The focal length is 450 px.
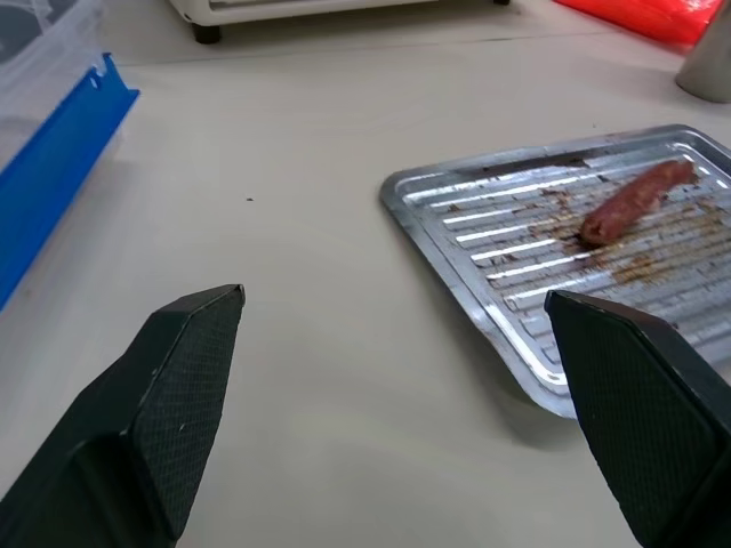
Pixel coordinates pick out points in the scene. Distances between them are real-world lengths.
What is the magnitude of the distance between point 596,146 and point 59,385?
28.6 cm

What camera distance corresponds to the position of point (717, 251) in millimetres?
221

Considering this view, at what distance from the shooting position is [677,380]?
62 millimetres

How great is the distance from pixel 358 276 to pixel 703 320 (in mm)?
149

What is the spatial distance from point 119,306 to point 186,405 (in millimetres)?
122

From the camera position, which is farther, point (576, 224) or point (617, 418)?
point (576, 224)

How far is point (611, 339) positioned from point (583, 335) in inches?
0.40

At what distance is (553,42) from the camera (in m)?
0.378

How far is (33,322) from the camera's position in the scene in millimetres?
165

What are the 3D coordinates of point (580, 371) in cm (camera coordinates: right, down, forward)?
(4.3, 1.8, 8.7)

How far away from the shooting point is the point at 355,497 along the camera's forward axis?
0.425 ft

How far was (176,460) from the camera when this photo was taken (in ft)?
0.218

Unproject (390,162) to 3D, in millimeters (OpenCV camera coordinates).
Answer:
(15, -62, 242)

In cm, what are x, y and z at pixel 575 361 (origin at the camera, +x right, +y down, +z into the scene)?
(4.3, 1.7, 8.9)

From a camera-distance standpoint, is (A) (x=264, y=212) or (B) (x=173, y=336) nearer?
(B) (x=173, y=336)

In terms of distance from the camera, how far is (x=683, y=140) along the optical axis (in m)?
0.286

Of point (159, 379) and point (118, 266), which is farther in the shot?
point (118, 266)

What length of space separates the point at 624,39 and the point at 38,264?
0.478 meters

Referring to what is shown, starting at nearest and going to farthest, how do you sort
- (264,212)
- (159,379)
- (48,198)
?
(159,379) → (48,198) → (264,212)

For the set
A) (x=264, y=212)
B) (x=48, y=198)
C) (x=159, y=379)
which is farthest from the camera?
(x=264, y=212)

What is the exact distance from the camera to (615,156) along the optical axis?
0.868 feet

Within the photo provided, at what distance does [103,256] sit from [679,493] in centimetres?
20.2

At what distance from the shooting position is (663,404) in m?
0.063
